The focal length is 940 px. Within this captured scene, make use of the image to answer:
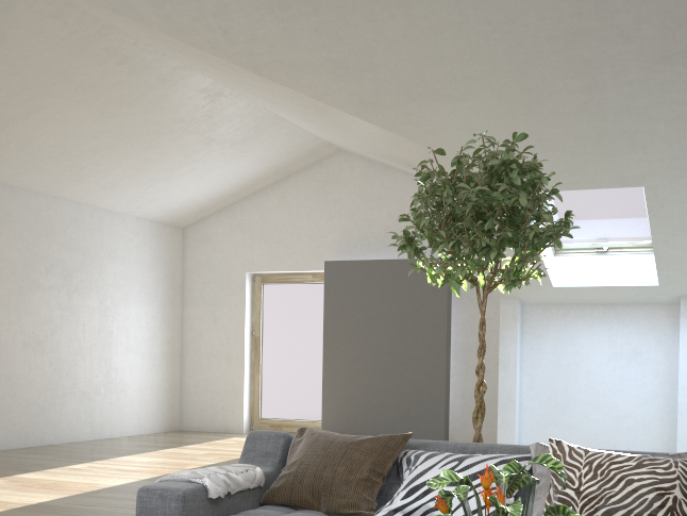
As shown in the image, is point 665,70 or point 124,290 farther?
point 124,290

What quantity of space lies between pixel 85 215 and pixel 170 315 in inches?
82.4

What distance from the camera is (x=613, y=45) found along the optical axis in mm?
6484

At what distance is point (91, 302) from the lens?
11.2 meters

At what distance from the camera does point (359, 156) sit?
1219cm

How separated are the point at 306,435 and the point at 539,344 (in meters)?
6.69

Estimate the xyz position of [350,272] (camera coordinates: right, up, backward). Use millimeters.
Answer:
(86, -191, -11732)

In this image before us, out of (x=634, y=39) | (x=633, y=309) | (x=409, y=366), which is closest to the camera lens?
(x=634, y=39)

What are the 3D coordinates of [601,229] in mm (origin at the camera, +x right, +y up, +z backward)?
(2542, 276, -9385)

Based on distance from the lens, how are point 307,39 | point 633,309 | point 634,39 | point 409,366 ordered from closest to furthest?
1. point 634,39
2. point 307,39
3. point 633,309
4. point 409,366

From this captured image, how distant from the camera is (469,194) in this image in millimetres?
3911

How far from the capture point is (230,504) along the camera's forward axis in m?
3.57

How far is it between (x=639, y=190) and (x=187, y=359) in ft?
22.0

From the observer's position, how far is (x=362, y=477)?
360 cm

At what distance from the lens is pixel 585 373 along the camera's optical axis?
9.96 metres

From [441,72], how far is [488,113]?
1.85 feet

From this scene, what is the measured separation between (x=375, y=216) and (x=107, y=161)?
3413 millimetres

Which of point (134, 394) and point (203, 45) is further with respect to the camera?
point (134, 394)

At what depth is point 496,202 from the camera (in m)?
3.90

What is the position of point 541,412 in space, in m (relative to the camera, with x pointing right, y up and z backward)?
(2.15, -1.67, -10.09)

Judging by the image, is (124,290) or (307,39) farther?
(124,290)

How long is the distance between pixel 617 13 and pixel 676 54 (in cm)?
57

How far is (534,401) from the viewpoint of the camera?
1013 centimetres
